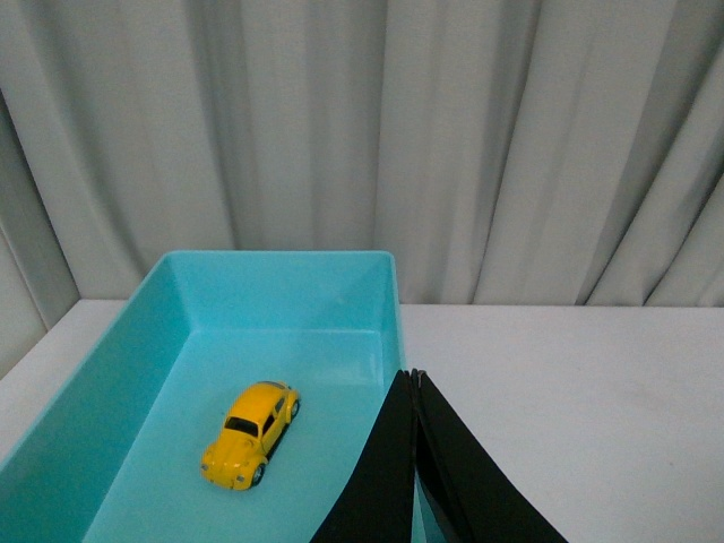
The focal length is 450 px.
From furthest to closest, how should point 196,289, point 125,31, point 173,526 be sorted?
1. point 196,289
2. point 125,31
3. point 173,526

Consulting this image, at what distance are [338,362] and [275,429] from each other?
11.9cm

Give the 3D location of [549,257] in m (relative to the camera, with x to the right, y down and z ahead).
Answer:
(0.218, -0.024, 0.523)

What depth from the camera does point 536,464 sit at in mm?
390

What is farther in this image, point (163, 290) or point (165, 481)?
point (163, 290)

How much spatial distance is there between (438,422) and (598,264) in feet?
1.761

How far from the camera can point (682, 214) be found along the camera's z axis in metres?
0.494

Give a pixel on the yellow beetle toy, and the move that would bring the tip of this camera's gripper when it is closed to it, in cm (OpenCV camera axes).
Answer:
[250,434], offset (-9.8, 10.5, 26.0)

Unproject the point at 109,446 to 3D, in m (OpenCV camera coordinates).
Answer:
(-0.203, 0.135, 0.359)

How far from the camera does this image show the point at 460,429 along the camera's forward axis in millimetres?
79

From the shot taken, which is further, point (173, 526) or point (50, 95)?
point (50, 95)

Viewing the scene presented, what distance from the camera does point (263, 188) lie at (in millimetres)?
487

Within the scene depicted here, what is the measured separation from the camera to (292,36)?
0.399m

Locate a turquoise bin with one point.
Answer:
[283, 296]

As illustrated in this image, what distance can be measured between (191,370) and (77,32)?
0.340m

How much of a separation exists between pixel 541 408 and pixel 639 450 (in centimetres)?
8.8

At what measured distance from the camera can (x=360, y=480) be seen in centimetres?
6.7

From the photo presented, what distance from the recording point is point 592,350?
0.512 meters

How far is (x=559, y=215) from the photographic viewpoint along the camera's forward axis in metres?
0.485
